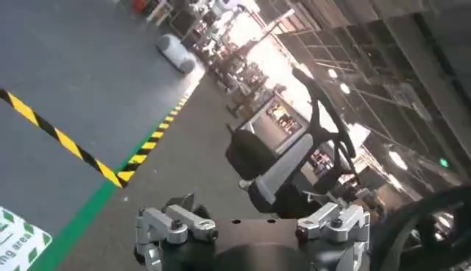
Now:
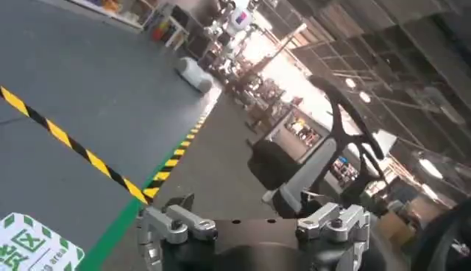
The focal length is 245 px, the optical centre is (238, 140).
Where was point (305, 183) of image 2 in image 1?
[281, 176]
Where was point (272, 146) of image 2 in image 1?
[250, 137]
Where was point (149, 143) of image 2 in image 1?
[125, 124]
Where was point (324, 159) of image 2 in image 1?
[301, 153]
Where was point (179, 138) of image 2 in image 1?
[157, 119]
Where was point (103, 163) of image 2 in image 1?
[74, 143]
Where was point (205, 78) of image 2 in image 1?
[188, 58]
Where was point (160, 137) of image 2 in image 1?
[137, 118]
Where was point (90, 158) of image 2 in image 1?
[59, 138]
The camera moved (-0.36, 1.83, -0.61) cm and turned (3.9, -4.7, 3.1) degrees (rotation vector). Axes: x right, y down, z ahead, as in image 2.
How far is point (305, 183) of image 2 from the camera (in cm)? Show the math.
Match in image 1: (281, 176)
Lens distortion: small
Corrected for the turn = (281, 176) rotated by (-3.9, 4.7, -3.1) degrees = (305, 191)
Parallax in y = 191 - 183 = 8 px, too small to triangulate
Depth by eye: about 60.8 cm
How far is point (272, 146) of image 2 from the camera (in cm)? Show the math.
Match in image 1: (250, 137)
Lens distortion: small
Corrected for the turn = (250, 137) rotated by (-3.9, 4.7, -3.1) degrees = (271, 153)
Parallax in y = 153 - 146 = 7 px, too small to triangulate
Depth by eye: about 76.1 cm
